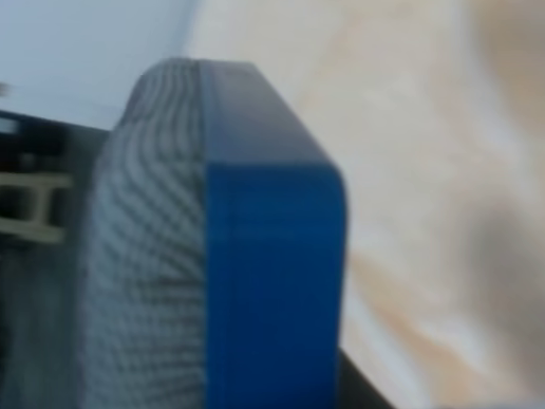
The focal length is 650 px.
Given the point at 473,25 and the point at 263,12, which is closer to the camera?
the point at 473,25

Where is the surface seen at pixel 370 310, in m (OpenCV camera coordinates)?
(0.062, 0.068, 0.412)

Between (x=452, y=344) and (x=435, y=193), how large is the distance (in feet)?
0.28

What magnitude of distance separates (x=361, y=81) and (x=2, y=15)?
0.50 m

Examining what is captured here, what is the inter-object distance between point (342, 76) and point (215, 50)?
0.23 metres

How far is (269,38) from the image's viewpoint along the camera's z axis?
0.57 m

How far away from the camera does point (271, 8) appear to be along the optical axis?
0.57m

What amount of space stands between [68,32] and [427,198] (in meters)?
0.58

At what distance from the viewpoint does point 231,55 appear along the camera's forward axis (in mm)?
628

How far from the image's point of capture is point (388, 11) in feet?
1.44

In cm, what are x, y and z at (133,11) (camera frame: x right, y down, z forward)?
(-16.9, -23.7, 80.8)

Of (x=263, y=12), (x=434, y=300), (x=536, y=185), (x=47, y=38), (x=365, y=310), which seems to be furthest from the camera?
(x=47, y=38)

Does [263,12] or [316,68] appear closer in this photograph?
[316,68]

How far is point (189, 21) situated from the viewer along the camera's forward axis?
2.395 feet

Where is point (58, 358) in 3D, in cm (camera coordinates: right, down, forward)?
(-84.1, 60.8, 261.4)

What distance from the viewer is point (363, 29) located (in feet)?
1.50

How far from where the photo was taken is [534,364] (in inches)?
12.14

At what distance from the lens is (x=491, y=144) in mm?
347

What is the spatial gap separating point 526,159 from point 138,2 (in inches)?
23.63

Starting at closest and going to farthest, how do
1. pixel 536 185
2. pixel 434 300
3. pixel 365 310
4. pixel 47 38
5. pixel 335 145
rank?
pixel 536 185 → pixel 434 300 → pixel 365 310 → pixel 335 145 → pixel 47 38

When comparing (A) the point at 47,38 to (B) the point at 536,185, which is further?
(A) the point at 47,38

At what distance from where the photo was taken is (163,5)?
81.2cm

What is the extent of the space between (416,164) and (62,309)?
2.51 meters
